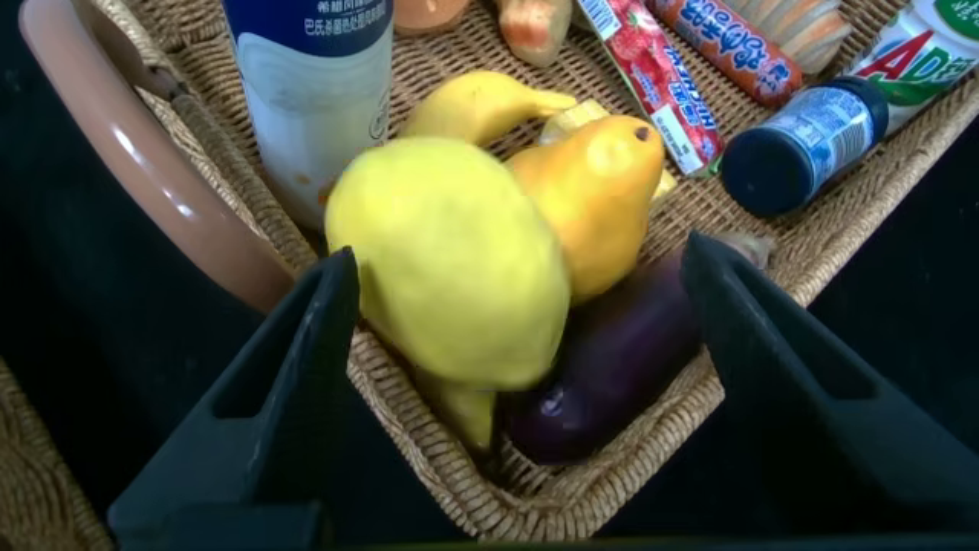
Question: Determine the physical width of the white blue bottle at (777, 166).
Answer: I'd estimate 1.7 inches.

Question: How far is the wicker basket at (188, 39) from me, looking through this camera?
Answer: It's roughly 10.0 inches from the lens.

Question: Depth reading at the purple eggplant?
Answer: Estimated at 7.2 inches.

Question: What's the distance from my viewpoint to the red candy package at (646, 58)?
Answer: Around 10.2 inches.

